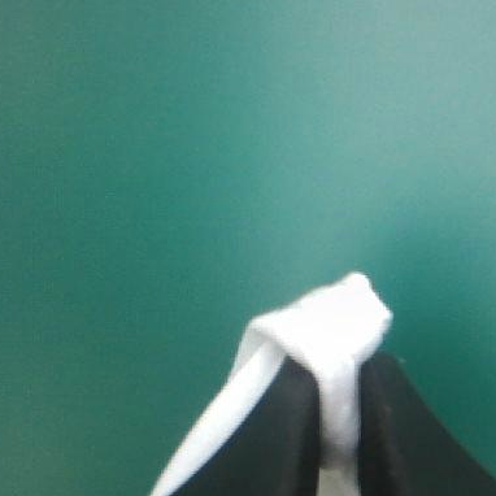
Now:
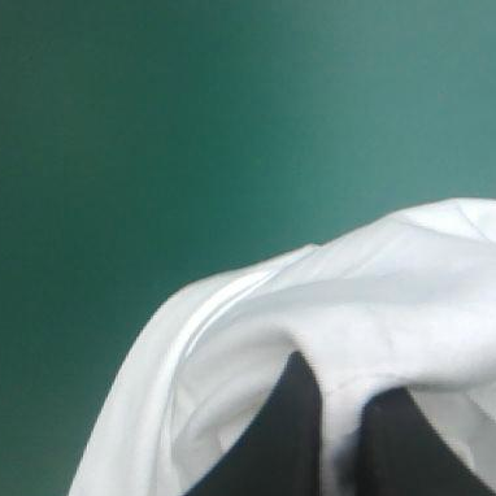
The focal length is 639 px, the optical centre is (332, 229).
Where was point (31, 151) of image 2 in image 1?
out of view
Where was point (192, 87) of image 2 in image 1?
[22, 380]
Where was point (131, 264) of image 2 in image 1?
out of view
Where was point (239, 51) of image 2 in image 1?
[92, 328]
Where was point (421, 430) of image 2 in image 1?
on the gripper
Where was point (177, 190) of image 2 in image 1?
out of view
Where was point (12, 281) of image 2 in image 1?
out of view
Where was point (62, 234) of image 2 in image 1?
out of view
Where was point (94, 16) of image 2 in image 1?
out of view
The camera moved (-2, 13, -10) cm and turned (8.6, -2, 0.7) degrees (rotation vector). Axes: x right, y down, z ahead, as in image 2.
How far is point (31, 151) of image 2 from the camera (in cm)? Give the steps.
Same point in image 1: out of view, so can't triangulate
Depth by eye ≈ 28.4 cm
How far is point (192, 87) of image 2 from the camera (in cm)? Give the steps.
Same point in image 1: (22, 380)
Lens distortion: small
Corrected for the turn = (22, 380) rotated by (-8.6, 2, -0.7) degrees = (37, 486)
Shift in y = 486 − 87 = 399 px
Pixels from centre = 486 − 229 = 257 px
Depth = (focal length × move down − pixels from centre × move ahead) / shift = (639 × 13 − 257 × (-10)) / 399 = (8307 − (-2570)) / 399 = 10877 / 399 = 27.3 cm
